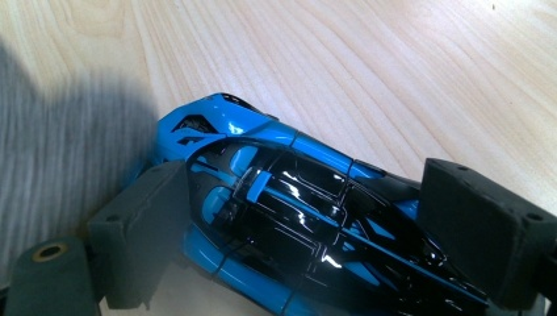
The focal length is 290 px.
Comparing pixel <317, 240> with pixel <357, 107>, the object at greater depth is pixel <357, 107>.
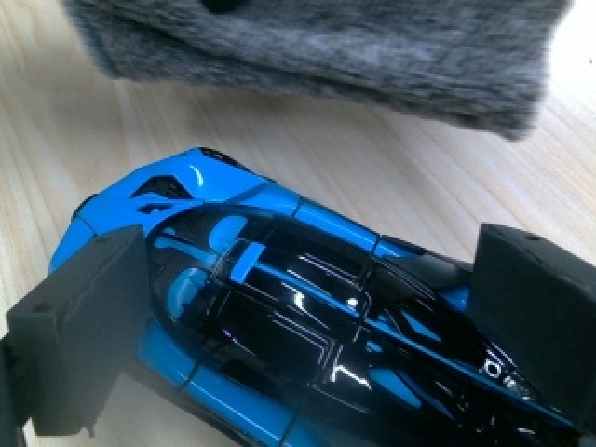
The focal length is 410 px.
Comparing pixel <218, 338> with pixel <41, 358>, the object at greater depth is pixel <218, 338>.
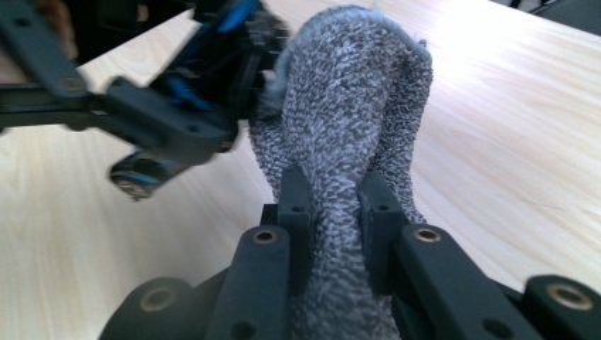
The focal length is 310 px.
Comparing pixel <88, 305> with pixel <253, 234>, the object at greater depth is pixel <88, 305>.
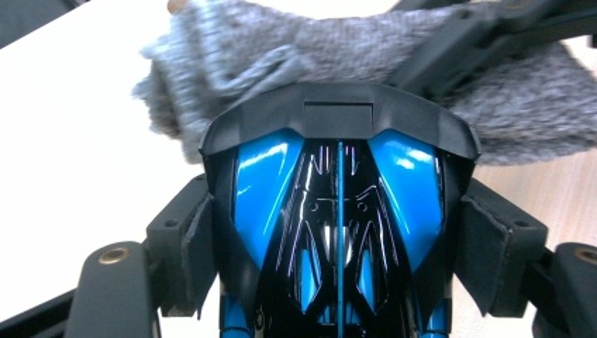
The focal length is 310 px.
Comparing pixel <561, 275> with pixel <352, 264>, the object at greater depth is pixel <352, 264>.
